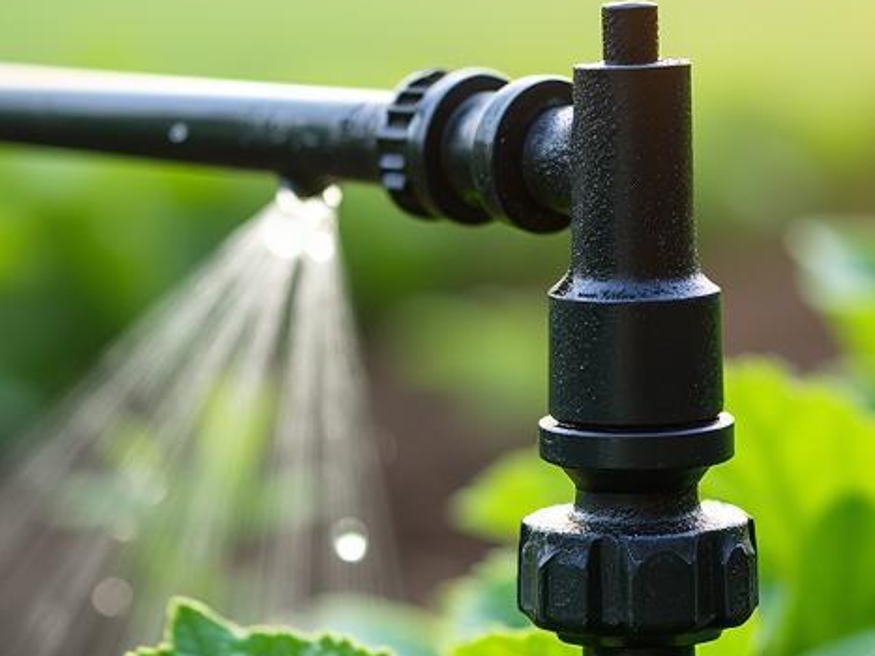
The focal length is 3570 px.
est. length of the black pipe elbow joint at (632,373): 4.5 inches
